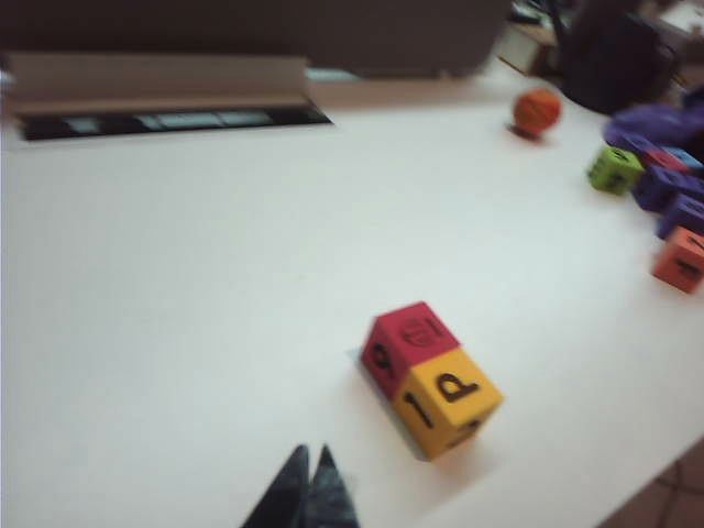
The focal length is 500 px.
Query: from the fingertips, is the yellow block under 60 cm away
Reply YES or NO.
Result: YES
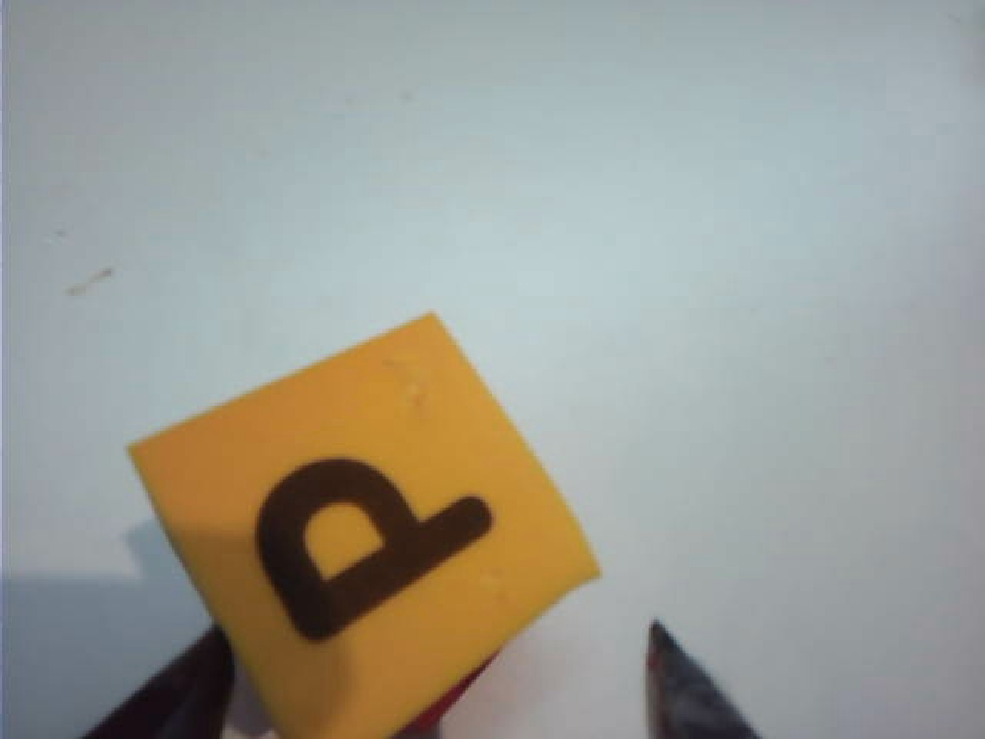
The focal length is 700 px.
Query: from the fingertips, is the yellow block under 4 cm away
Reply YES or NO.
Result: YES
